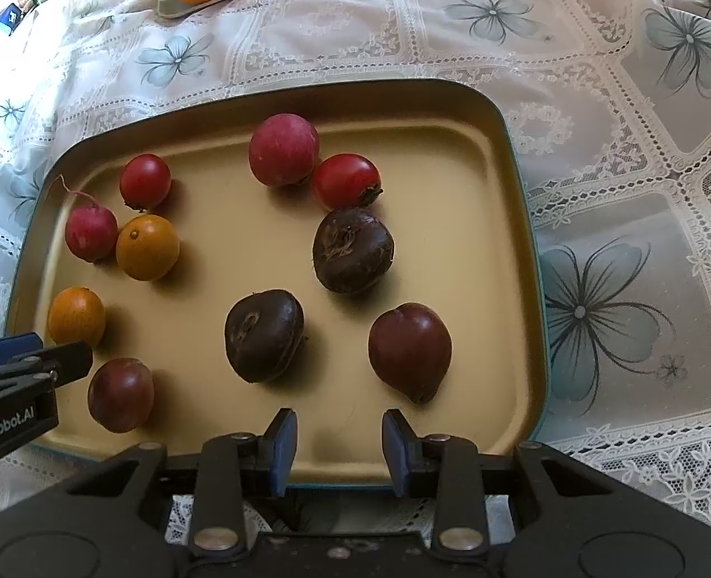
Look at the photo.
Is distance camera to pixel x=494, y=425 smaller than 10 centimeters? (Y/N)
N
